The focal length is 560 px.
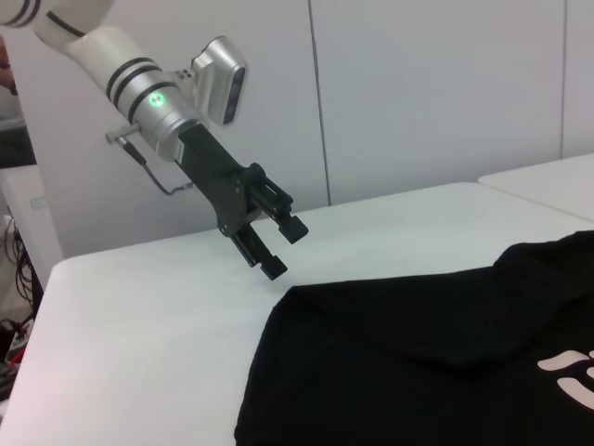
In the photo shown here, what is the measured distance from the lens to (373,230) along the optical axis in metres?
0.69

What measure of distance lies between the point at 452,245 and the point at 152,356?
33.4cm

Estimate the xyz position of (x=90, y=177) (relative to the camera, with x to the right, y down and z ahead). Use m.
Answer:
(-0.292, -0.066, 0.781)

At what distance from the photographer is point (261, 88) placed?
799mm

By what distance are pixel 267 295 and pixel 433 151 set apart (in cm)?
44.8

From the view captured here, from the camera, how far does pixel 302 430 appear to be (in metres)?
0.35

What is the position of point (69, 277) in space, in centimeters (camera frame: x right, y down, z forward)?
(-27.6, 6.2, 67.0)

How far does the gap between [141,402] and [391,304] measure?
21.6 centimetres

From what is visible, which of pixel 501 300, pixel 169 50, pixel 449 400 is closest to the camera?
pixel 449 400

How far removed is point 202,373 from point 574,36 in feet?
2.53

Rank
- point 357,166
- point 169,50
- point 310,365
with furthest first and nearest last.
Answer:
point 357,166, point 169,50, point 310,365

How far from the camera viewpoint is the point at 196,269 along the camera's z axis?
643mm

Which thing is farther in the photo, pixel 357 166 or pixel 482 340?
pixel 357 166

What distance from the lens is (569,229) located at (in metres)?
0.62

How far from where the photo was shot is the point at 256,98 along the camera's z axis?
0.80m

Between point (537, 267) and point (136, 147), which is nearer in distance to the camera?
point (537, 267)

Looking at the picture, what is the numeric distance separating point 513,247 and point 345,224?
0.23m

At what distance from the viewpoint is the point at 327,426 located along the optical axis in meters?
0.35

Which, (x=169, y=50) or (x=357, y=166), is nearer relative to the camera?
(x=169, y=50)

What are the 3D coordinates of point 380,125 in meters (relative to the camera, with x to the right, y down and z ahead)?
(0.118, -0.150, 0.854)

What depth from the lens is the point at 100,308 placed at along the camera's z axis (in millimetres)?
574

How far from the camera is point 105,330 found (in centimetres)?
52.4

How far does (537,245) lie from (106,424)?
0.41 meters
